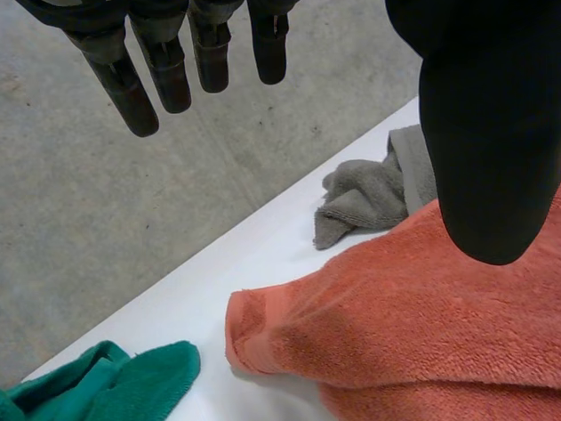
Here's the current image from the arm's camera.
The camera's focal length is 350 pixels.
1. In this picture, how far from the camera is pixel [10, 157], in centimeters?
Roughly 55.7 cm.
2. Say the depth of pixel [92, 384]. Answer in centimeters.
It's about 35.0 cm away.
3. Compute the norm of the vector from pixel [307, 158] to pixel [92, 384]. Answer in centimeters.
About 58.9 cm.
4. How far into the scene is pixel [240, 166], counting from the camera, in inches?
Looks like 28.7 in.
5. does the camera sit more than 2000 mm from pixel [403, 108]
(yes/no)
No
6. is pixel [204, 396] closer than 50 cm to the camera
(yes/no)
Yes
